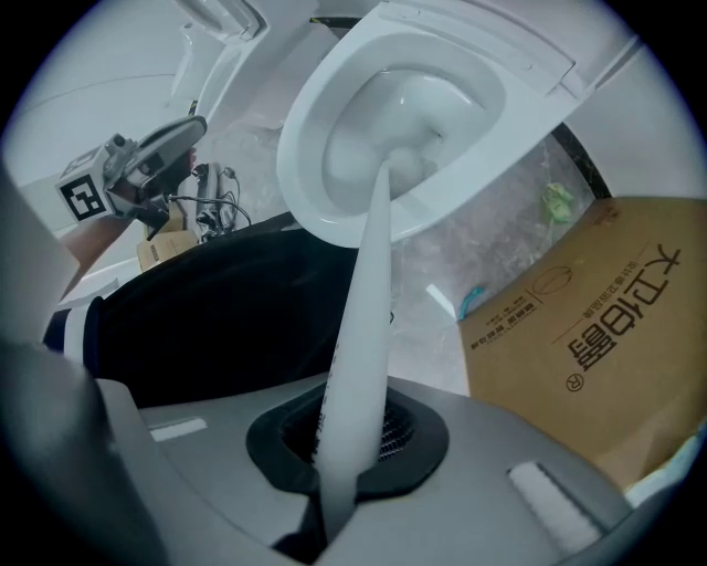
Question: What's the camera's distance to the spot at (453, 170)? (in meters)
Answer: 0.16 m

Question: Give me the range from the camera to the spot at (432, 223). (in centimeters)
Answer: 20 cm

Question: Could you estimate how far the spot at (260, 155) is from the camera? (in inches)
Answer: 30 in

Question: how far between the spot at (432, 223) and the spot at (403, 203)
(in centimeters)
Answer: 5 cm

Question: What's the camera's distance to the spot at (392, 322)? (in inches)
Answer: 30 in

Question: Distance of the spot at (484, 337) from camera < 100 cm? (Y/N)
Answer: Y

